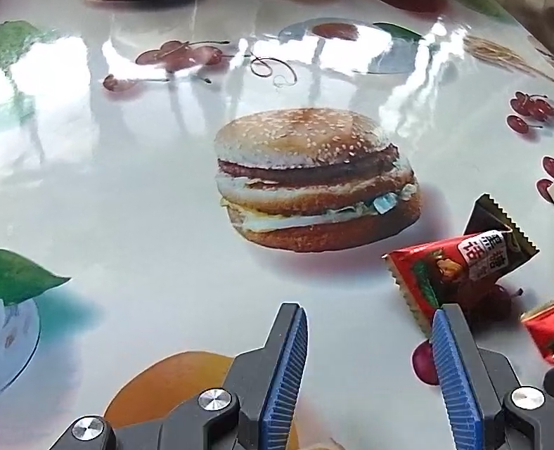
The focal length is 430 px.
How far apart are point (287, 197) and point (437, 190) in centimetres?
7.5

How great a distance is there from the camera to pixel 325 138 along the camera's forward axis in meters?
0.204

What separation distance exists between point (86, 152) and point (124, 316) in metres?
0.077

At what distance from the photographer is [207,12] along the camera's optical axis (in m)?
0.253

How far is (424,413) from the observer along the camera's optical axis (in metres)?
0.136

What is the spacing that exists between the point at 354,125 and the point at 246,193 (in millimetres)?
74

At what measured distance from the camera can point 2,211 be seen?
0.152 metres

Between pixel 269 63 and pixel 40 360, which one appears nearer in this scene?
pixel 40 360

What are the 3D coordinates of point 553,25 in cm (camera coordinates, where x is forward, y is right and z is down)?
(50.8, 40.8, -30.8)

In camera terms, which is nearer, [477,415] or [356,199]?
[477,415]

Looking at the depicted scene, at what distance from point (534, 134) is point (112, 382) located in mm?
274

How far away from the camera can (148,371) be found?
13.1 cm

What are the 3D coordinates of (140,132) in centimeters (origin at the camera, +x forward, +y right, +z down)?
(18.7, -6.3, -4.0)

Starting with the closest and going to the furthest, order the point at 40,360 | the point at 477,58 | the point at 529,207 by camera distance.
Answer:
the point at 40,360 → the point at 529,207 → the point at 477,58

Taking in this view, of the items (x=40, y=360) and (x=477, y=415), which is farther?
(x=40, y=360)

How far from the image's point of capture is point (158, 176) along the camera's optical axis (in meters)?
0.175

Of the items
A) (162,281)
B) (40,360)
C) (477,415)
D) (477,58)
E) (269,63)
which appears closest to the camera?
(477,415)

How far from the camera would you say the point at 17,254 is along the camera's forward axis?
144mm

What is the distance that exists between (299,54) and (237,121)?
7.3 centimetres

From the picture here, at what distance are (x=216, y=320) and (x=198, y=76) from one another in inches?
5.13

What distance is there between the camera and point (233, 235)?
0.166 meters

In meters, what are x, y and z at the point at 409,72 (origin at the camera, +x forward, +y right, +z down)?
(0.253, 0.082, -0.098)

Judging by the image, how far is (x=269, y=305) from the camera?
152mm
